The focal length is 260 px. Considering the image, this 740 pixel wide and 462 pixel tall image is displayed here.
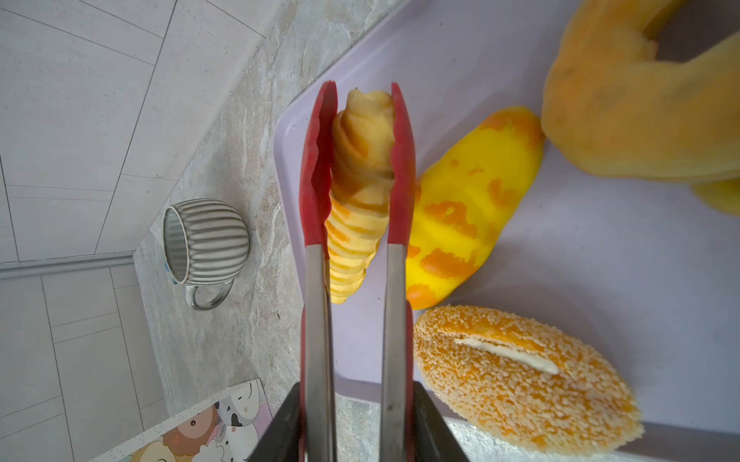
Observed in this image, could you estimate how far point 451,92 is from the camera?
0.17 metres

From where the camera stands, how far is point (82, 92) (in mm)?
301

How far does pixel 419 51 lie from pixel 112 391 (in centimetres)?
93.5

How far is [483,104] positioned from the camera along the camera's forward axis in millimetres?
162

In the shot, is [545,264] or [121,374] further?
[121,374]

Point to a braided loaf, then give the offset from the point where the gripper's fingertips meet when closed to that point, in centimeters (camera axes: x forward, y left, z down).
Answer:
[360, 180], offset (3.2, -0.3, -8.2)

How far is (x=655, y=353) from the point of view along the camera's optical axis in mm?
127

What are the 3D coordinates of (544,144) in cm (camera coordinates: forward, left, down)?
(14.6, -10.5, -5.5)

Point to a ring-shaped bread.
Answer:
(621, 112)

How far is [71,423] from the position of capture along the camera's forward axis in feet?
1.94

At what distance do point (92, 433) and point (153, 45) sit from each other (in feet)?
2.64

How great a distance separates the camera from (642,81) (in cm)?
9.1

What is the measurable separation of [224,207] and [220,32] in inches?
7.21

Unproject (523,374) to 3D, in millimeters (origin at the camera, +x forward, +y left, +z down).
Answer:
(122, -79, 55)

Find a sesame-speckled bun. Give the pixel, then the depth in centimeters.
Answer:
(520,380), 12.2 centimeters

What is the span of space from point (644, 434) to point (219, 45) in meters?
0.47

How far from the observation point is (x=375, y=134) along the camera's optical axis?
117mm

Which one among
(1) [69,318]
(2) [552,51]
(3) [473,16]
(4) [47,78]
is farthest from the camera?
(1) [69,318]

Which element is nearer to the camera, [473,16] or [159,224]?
[473,16]

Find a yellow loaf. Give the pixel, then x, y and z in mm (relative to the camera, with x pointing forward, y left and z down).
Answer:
[468,208], at (141, -61, -21)

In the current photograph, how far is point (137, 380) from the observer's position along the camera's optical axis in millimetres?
691
